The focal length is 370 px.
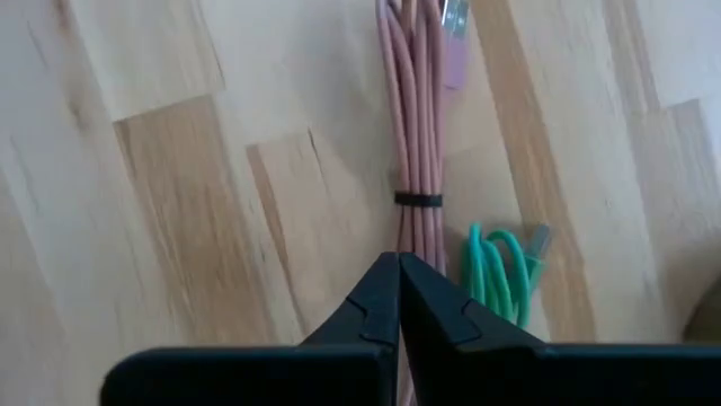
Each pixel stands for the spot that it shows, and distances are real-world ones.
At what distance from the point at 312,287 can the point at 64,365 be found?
104mm

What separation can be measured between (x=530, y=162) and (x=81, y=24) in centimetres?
17.2

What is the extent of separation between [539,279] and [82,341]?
0.181 meters

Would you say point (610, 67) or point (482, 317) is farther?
point (610, 67)

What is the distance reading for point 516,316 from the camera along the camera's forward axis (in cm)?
13.9

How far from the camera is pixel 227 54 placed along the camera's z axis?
0.434 ft

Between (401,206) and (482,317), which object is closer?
(482,317)

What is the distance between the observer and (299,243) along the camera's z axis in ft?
0.458

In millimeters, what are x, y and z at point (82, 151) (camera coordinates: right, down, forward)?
(-107, -20, 135)

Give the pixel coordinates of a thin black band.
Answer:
(418, 200)

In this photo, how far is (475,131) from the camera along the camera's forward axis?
5.35 inches

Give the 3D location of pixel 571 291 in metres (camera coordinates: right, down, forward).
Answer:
(0.081, 0.034, 0.143)

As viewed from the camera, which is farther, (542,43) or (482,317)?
(542,43)

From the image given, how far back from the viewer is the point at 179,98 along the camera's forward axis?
0.134m

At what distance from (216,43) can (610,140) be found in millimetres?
150

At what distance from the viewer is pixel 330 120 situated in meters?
0.135

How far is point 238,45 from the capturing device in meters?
0.132

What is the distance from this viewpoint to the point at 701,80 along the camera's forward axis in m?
0.134
